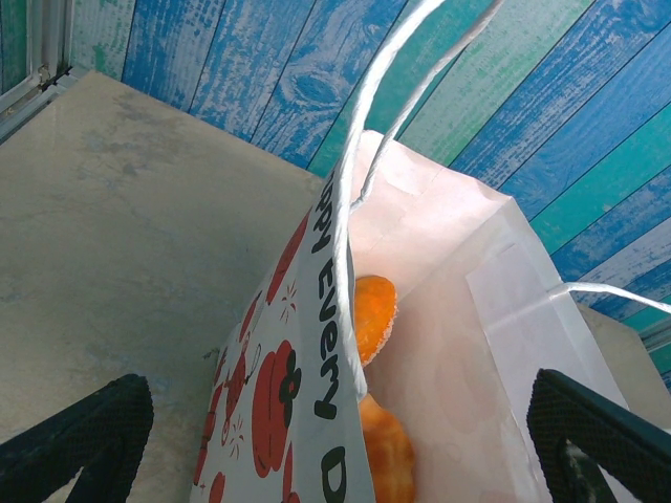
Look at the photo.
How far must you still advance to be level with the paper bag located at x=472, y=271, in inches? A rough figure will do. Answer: 6
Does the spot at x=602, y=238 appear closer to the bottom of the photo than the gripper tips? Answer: no
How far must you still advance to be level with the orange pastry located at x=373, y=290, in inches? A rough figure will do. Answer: 7
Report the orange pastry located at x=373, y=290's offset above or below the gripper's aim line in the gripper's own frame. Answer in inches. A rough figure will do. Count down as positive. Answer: 3
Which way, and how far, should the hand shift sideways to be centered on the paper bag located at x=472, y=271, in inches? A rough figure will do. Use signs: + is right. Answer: 3
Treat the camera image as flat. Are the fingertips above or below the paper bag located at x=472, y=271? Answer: below
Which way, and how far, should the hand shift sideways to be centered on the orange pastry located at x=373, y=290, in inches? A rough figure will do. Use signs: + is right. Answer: 1
